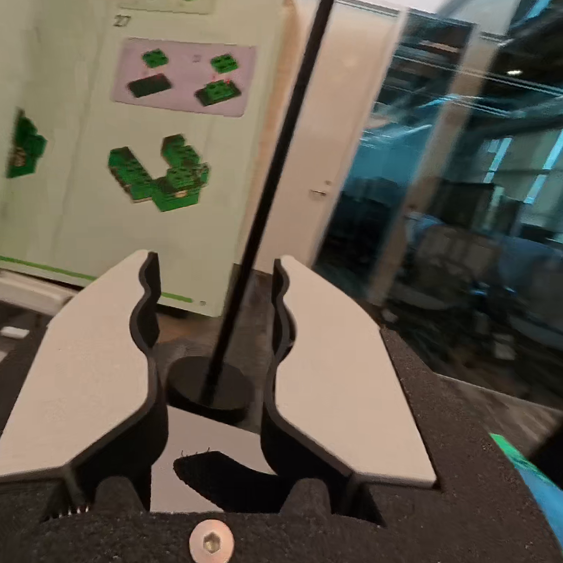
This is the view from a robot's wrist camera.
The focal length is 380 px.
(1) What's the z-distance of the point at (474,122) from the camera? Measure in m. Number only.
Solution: 4.55
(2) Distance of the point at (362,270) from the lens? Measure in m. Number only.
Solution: 4.09
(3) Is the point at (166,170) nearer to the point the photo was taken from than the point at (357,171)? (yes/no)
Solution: Yes.
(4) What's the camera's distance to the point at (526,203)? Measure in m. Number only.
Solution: 4.73
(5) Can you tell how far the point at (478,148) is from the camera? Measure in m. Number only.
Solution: 4.61
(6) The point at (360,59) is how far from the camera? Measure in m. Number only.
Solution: 3.32
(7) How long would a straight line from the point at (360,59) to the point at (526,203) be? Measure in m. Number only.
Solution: 2.65
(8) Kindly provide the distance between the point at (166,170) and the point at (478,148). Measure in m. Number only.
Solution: 5.11
